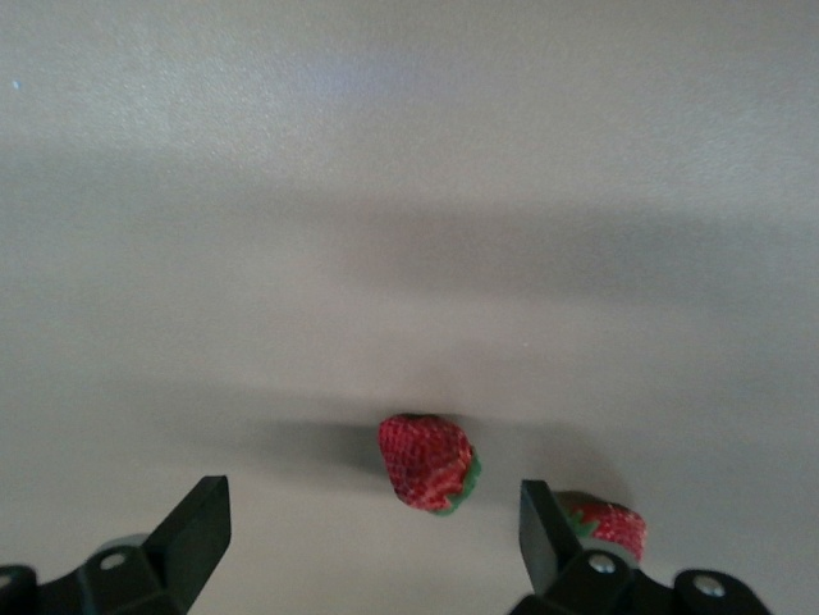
What's the depth to the red strawberry @ <433, 467> (m)?
Answer:
0.165
I'm curious how wide the red strawberry @ <433, 467> is. In m, please.
Answer:
0.030
